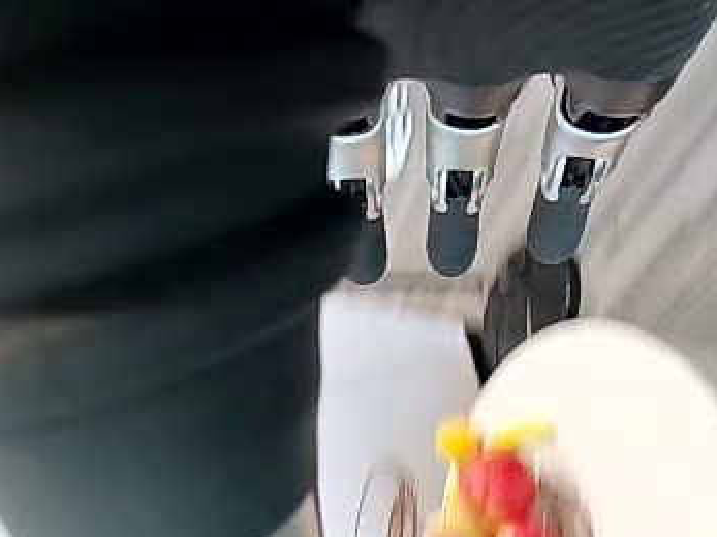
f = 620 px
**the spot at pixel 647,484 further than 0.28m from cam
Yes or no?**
yes

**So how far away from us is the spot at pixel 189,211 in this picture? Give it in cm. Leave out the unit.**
5.7

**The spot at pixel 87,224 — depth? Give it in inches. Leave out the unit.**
2.1

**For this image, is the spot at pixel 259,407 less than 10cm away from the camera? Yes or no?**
yes

